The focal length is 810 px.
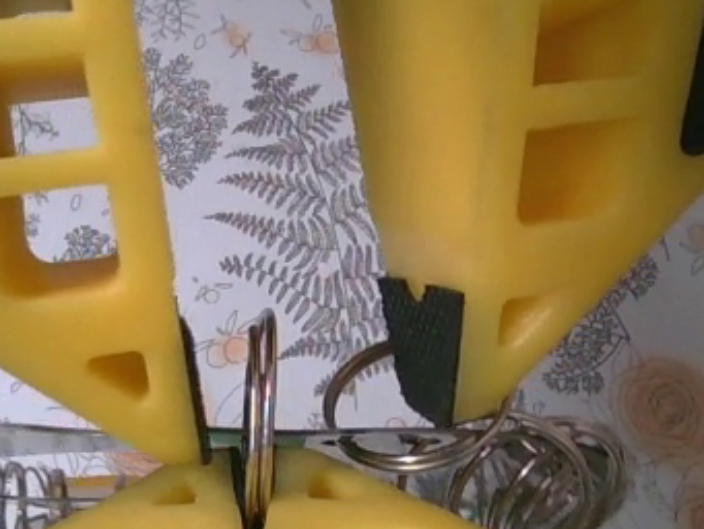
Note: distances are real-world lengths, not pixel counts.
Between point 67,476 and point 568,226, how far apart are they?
25.9cm

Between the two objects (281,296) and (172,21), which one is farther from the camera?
(172,21)

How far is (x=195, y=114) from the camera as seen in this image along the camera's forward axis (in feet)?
1.168

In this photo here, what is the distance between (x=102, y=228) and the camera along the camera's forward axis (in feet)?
1.082

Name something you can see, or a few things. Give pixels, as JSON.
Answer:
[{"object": "keyring", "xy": [259, 362]}]

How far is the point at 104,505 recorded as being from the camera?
0.078m

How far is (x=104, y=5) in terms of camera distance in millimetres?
57

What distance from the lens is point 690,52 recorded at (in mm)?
74

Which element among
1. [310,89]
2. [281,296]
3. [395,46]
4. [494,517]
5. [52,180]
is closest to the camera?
[52,180]

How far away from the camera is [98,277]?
0.070 m

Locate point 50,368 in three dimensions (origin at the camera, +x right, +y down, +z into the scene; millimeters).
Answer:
(-27, 9, 70)

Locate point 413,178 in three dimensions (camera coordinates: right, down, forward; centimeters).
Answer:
(0.6, -0.9, 8.6)

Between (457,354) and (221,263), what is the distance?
0.842 feet

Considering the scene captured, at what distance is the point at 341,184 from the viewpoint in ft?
1.150

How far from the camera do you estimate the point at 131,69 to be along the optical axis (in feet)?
0.196

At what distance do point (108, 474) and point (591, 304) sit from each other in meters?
0.249

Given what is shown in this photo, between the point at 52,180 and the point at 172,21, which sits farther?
the point at 172,21

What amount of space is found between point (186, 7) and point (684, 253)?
249 millimetres
